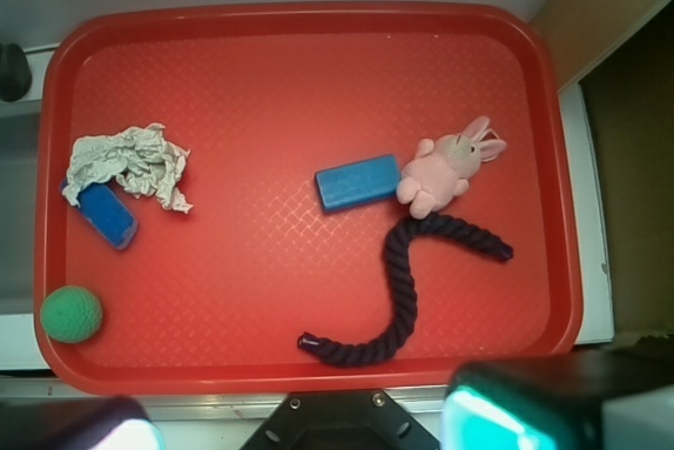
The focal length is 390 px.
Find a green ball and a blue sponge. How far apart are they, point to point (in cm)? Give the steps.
Green ball: at (71, 314), depth ≈ 29.0 cm
Blue sponge: at (107, 215), depth ≈ 30.9 cm
Difference in the image plane ≈ 8.1 cm
Depth difference = 30.9 − 29.0 = 1.9 cm
Distance = √(difference in the image plane² + depth difference²) = √(8.1² + 1.9²) = 8.3 cm
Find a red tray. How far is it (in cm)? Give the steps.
Location: (302, 361)
Edges: (36, 206), (569, 188)
Size in the image = √((569 − 36)² + (206 − 188)²) = 533 px
Real size ≈ 44.3 cm
Distance = focal length × real size / size in the image = 390 × 44.3 / 533 = 32.4 cm
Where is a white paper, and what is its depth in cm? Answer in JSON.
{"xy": [129, 161], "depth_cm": 31.2}
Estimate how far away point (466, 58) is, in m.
0.335
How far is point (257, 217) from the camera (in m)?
0.322
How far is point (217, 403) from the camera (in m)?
0.317
